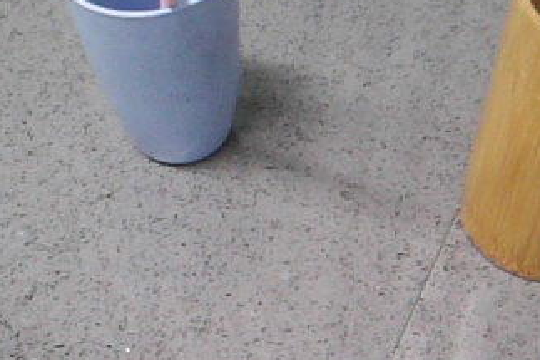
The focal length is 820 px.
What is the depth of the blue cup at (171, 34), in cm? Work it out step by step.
Real size ≈ 6.8 cm
Opposite edges: (82, 36), (237, 33)
Apparent size = sqrt((237 - 82)^2 + (36 - 33)^2) = 155 px
Distance = focal length * real size / apparent size = 820 * 6.8 / 155 = 36.0 cm
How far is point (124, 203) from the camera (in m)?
0.418
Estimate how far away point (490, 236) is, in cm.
37.6
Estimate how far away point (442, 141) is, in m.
0.435
